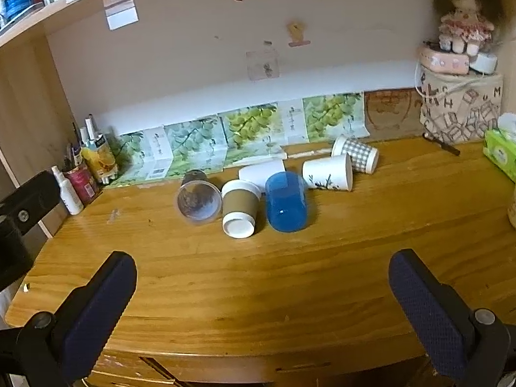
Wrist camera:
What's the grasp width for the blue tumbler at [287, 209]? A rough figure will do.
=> approx. 7 cm
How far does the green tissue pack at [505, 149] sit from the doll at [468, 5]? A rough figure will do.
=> approx. 32 cm
